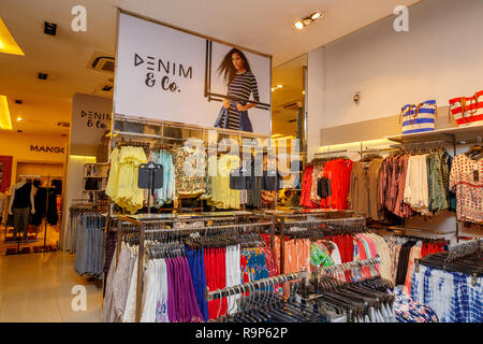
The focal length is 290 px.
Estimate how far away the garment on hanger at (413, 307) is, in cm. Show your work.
Endpoints: (387, 289), (438, 321)
Actual size ≈ 31.4 cm
Apparent size = sqrt((438 - 387)^2 + (321 - 289)^2) = 60 px
Distance from the camera = focal length * actual size / apparent size = 290 * 31.4 / 60 = 151.8 cm
